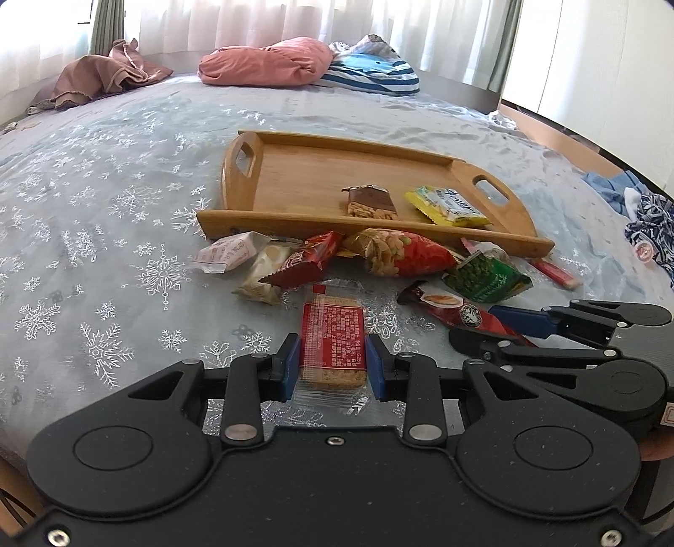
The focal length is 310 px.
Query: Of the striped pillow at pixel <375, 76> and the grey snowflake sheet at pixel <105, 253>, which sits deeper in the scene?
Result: the striped pillow
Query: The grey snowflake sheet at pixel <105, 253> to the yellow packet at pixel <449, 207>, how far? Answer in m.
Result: around 0.336 m
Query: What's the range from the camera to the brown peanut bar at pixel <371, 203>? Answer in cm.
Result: around 30.3 cm
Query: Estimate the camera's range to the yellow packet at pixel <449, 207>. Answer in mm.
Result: around 324 mm
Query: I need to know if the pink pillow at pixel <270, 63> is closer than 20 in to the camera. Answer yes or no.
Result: no
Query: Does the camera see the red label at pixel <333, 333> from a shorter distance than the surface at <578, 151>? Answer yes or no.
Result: yes
